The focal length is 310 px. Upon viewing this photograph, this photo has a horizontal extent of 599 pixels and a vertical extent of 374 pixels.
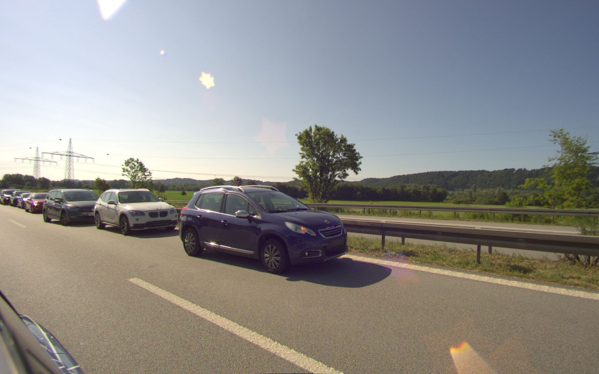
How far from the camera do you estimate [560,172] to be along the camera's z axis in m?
18.2

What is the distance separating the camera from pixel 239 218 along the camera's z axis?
5974mm

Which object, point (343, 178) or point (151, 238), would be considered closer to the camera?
point (151, 238)

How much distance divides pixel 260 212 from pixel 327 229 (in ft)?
4.09

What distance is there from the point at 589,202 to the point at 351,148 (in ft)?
58.9

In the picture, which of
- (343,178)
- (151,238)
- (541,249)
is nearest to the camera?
(541,249)

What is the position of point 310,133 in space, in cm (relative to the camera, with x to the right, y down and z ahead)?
(159, -509, 3087)

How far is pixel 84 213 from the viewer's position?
45.4ft

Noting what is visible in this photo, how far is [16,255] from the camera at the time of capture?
24.1ft

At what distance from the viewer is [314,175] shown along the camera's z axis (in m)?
29.7

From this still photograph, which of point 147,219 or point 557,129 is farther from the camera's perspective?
point 557,129

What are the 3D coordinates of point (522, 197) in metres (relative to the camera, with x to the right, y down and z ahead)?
(13.58, 0.68, 18.60)

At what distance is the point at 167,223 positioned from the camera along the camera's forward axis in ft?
36.0

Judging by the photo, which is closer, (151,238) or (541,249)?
(541,249)

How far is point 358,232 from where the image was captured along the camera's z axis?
291 inches

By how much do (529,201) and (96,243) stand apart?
23223mm

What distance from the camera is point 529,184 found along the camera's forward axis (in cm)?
1977

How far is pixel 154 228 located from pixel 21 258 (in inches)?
152

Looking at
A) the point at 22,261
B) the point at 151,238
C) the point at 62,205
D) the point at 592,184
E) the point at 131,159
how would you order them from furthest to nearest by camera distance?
the point at 131,159 → the point at 592,184 → the point at 62,205 → the point at 151,238 → the point at 22,261

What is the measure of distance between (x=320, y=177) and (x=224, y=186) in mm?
23805

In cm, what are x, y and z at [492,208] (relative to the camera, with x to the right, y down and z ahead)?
(1069, 117, 1687)

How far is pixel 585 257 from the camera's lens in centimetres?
575

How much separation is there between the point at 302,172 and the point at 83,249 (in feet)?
75.2
